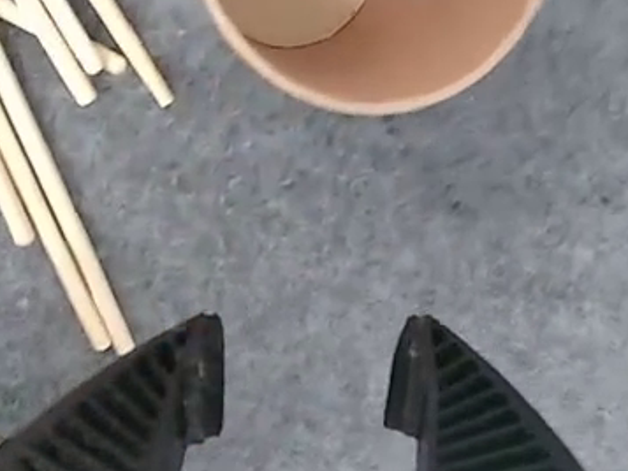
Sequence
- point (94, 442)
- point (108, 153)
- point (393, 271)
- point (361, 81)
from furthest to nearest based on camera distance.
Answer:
point (393, 271) > point (108, 153) > point (361, 81) > point (94, 442)

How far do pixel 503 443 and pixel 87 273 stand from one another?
15.9 cm

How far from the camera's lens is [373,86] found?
0.171 metres

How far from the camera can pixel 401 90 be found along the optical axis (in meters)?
0.164

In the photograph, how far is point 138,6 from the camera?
0.224m

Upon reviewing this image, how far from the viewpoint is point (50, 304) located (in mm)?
238

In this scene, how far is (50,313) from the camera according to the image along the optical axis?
0.782 ft

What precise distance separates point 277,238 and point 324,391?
56mm

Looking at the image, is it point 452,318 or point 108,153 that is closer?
point 108,153

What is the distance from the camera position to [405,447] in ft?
0.918

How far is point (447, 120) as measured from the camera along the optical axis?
0.841 feet

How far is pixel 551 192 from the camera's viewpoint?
10.71 inches

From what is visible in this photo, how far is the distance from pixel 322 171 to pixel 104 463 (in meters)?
0.163

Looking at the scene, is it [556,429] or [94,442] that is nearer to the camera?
[94,442]

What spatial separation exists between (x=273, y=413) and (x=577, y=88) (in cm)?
14.8

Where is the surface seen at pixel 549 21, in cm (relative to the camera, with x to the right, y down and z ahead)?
(7.6, -6.9, 25.8)

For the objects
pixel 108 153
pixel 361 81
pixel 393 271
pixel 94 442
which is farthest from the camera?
pixel 393 271

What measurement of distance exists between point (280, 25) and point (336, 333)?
0.330 ft

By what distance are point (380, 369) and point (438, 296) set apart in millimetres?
32

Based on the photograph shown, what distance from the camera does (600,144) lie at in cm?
27.3

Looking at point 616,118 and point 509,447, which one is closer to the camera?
point 509,447

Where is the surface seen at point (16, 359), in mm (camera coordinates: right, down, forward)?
(-90, 37, 239)

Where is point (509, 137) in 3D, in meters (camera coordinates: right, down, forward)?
(0.064, -0.032, 0.263)
